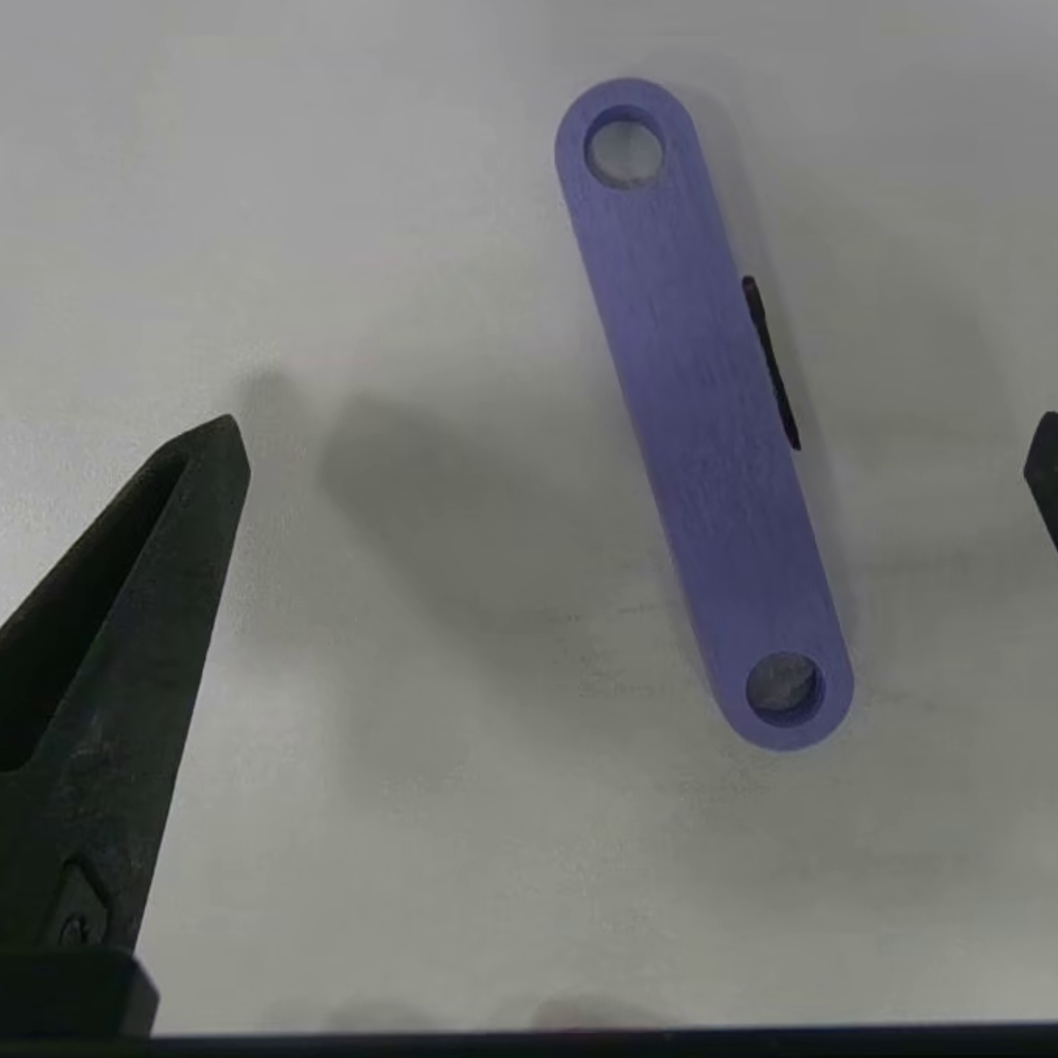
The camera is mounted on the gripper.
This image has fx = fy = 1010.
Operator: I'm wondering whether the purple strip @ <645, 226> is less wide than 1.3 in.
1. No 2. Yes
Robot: 2.
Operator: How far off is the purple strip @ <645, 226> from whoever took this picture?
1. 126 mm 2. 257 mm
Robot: 1.
